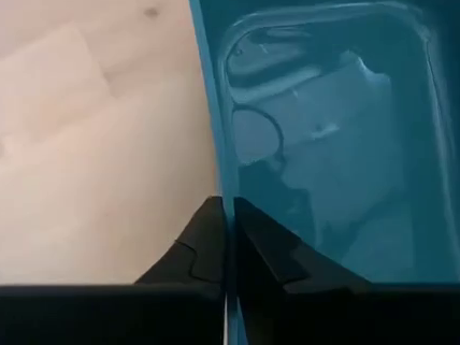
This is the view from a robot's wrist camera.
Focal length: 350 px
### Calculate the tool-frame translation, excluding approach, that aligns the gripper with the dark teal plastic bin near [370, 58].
72 mm right, 42 mm up.

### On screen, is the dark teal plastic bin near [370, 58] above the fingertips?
Yep.

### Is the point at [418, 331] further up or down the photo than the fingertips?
Down.

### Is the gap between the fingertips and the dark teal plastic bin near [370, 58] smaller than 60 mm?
Nope.

